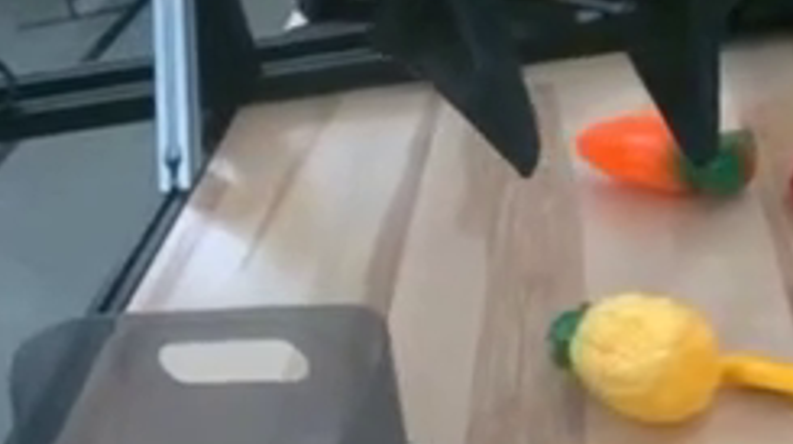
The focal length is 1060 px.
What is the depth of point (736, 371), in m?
0.40
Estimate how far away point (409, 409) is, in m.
0.43
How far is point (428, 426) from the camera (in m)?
0.42
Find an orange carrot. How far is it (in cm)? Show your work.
Location: (626, 150)
Endpoints: (577, 137), (752, 172)
Apparent size = sqrt((752 - 577)^2 + (172 - 137)^2) = 178 px
True size: about 9.2 cm
Depth = focal length * true size / apparent size = 1060 * 9.2 / 178 = 54.8 cm
